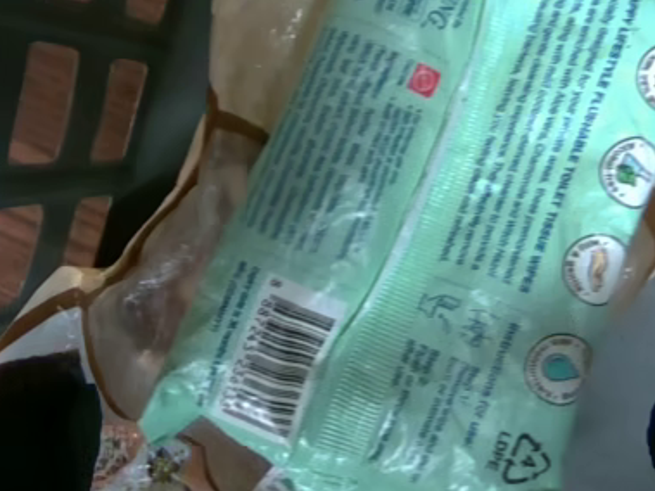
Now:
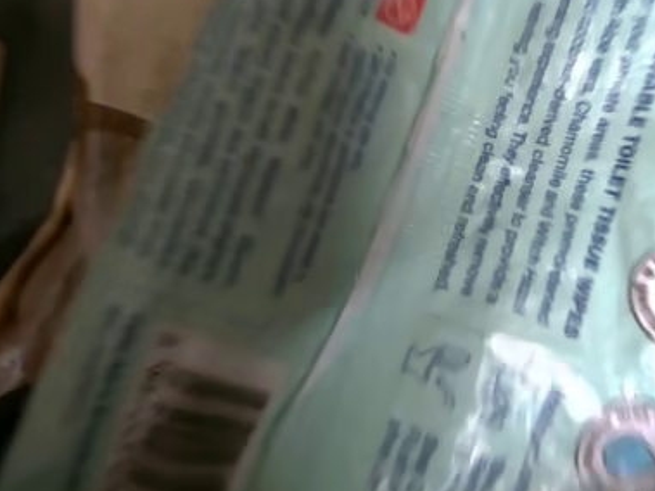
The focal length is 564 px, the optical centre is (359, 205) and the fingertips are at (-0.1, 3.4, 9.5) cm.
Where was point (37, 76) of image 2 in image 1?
[166, 89]
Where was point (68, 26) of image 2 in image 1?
[206, 54]
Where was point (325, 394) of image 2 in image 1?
[369, 321]
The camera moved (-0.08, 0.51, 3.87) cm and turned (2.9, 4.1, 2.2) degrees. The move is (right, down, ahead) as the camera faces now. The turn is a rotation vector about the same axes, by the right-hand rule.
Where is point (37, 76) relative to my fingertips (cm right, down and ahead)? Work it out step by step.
In image 1: (166, 89)
Lens distortion: small
With the camera's turn undone = (166, 89) rotated by (-2.9, -4.1, -2.2) degrees = (118, 124)
Parallax in x = 118 - 37 = 81 px
Pixels from centre = 118 - 359 = -241 px
Depth = (focal length * move right - pixels from centre * move ahead) / parallax = (564 * (-0.08) - (-241) * 3.87) / 81 = (-45.12 - (-932.67)) / 81 = 887.55 / 81 = 11.0 cm
Right of the camera = (x - centre x) * depth / focal length = (37 - 359) * 11.0 / 564 = -6.3 cm
Down from the camera = (y - centre y) * depth / focal length = (76 - 205) * 11.0 / 564 = -2.5 cm
Offset = (right, down, depth) - fingertips = (-6.3, -2.5, 11.0) - (-0.1, 3.4, 9.5) = (-6.2, -5.9, 1.5) cm
If I closed now, would that point be between the fingertips? no
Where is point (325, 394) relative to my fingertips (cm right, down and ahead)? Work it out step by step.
In image 1: (369, 321)
Lens distortion: small
With the camera's turn undone = (369, 321) rotated by (-2.9, -4.1, -2.2) degrees = (334, 352)
Parallax in y = 352 - 394 = -42 px
Pixels from centre = 352 - 205 = 147 px
Depth = (focal length * move down - pixels from centre * move ahead) / parallax = (564 * 0.51 - 147 * 3.87) / (-42) = (287.64 - 568.89) / (-42) = -281.25 / (-42) = 6.7 cm
Right of the camera = (x - centre x) * depth / focal length = (325 - 359) * 6.7 / 564 = -0.4 cm
Down from the camera = (y - centre y) * depth / focal length = (394 - 205) * 6.7 / 564 = 2.2 cm
Offset = (right, down, depth) - fingertips = (-0.4, 2.2, 6.7) - (-0.1, 3.4, 9.5) = (-0.3, -1.2, -2.8) cm
If I closed now, would that point be between the fingertips? no
